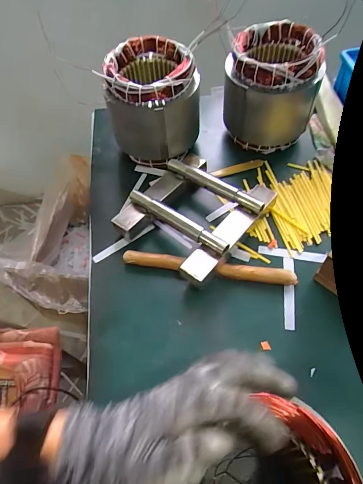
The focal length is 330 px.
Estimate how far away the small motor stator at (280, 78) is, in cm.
59.1
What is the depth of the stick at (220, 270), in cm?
49.2
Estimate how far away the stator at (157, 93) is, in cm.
57.9
